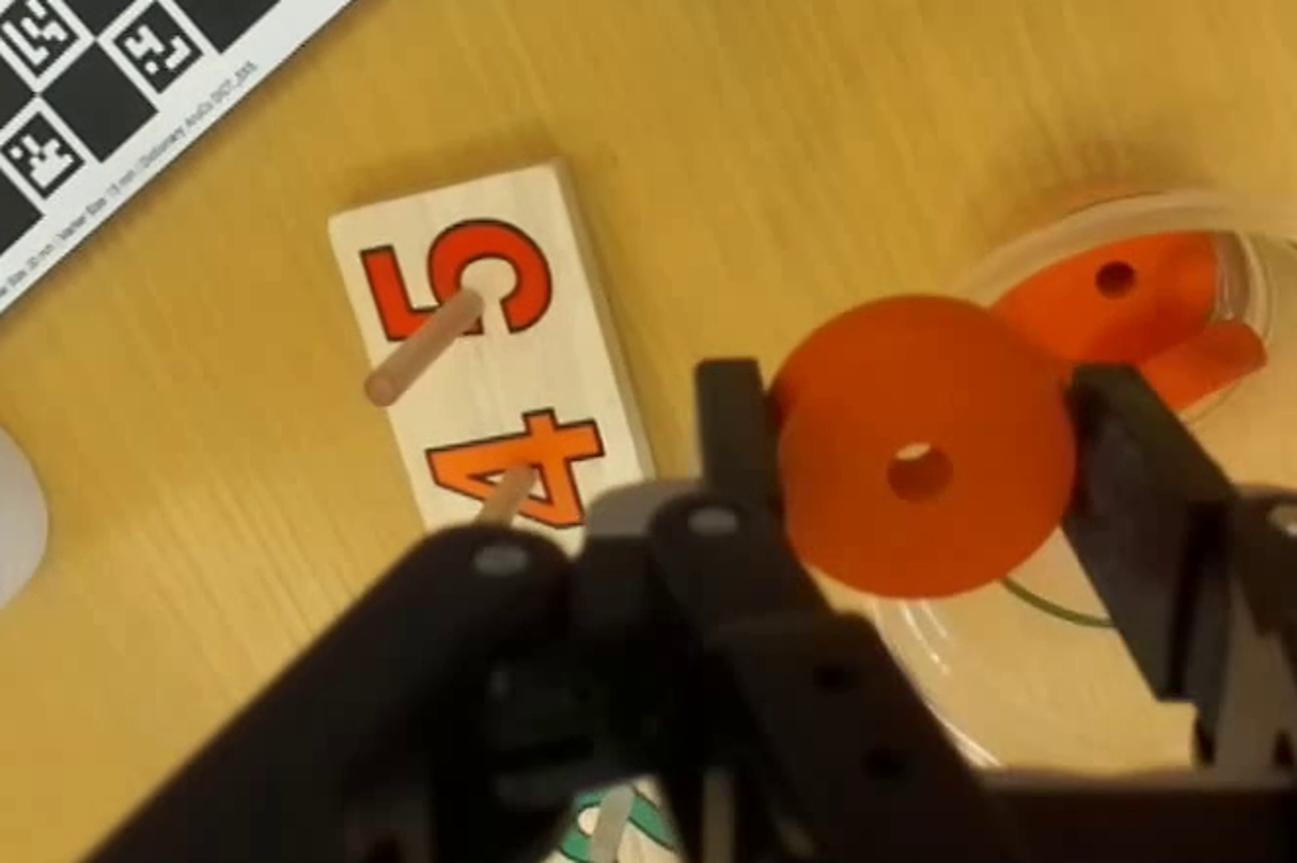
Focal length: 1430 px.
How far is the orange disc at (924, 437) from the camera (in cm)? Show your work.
Actual size ≈ 3.5 cm
Edges: (907, 297), (944, 593)
Size in pixels = √((944 − 907)² + (593 − 297)²) = 298 px
Distance from the camera = focal length × actual size / size in pixels = 1430 × 3.5 / 298 = 16.8 cm
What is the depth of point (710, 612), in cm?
11.2
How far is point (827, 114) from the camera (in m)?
0.29
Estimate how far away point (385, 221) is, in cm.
30.6
